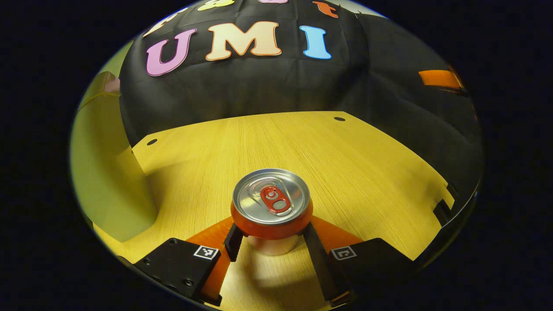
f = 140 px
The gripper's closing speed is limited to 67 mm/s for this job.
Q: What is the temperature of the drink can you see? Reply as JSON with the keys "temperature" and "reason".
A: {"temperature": null, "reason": "I can't tell the temperature from a photo."}
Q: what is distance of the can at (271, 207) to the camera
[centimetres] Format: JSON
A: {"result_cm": 8.6}
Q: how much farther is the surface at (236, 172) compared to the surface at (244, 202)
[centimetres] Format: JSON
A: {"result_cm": 16.0}
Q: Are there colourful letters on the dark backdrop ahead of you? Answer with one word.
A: Yes
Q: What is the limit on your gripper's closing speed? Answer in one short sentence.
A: My gripper's closing speed is limited to 67 mm/s.
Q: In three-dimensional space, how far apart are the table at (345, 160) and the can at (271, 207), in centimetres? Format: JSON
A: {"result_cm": 24.7}
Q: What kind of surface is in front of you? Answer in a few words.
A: A light wooden tabletop
